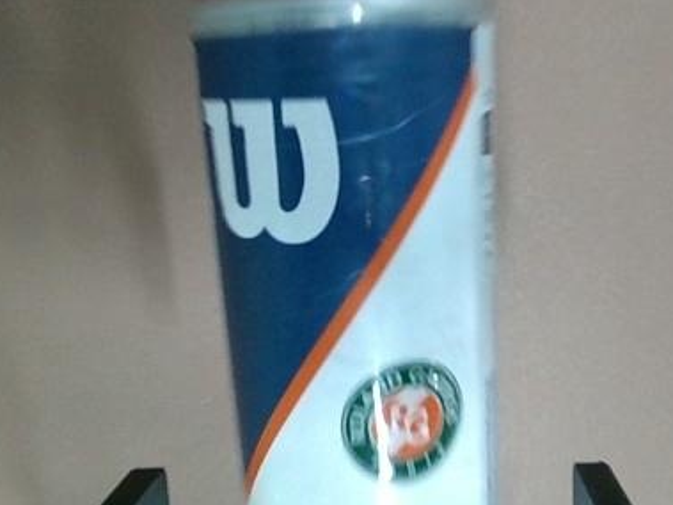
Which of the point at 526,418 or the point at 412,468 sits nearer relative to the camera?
the point at 412,468

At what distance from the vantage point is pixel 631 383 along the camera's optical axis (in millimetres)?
240

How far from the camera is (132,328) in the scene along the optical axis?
0.233 meters

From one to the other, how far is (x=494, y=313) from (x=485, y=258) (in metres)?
0.075

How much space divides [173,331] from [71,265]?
0.123 feet

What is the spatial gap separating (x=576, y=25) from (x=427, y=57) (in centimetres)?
9.7

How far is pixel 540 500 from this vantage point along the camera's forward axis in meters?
0.252

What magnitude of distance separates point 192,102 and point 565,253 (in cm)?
13.0

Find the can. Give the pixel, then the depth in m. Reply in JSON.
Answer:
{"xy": [361, 242], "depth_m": 0.140}

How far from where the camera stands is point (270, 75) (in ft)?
0.445

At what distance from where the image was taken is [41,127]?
0.705 ft

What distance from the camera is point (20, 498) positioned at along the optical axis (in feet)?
0.817

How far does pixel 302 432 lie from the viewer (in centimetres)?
15.4

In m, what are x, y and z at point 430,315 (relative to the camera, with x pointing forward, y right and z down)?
(0.147, 0.020, 0.013)

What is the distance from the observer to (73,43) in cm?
20.7

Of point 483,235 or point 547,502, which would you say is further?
point 547,502

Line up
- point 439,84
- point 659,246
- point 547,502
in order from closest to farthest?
point 439,84 < point 659,246 < point 547,502

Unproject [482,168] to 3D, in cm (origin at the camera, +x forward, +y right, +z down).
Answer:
(15.1, 3.3, -1.9)
